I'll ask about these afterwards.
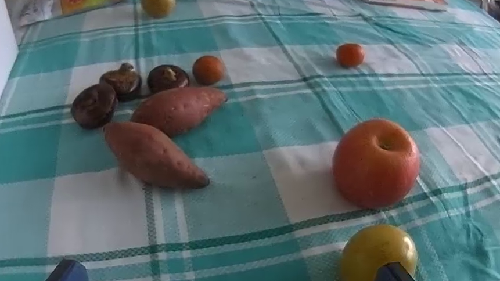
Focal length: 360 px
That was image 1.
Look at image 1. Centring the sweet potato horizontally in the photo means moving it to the right.
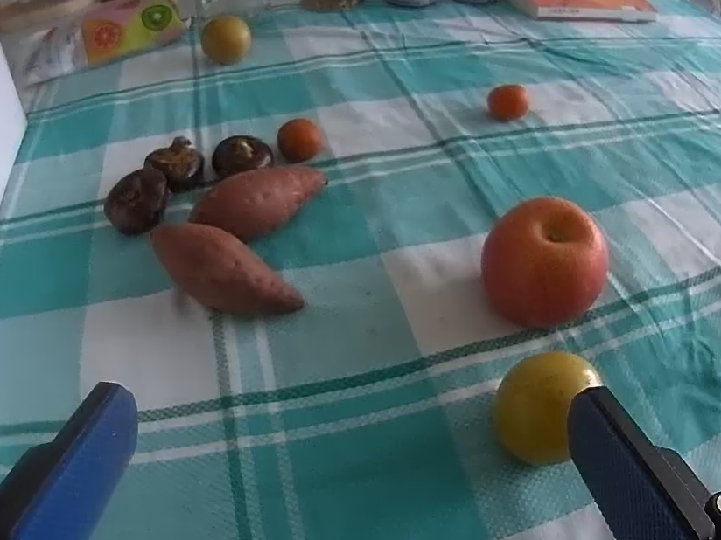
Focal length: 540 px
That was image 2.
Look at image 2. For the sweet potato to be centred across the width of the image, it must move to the right.
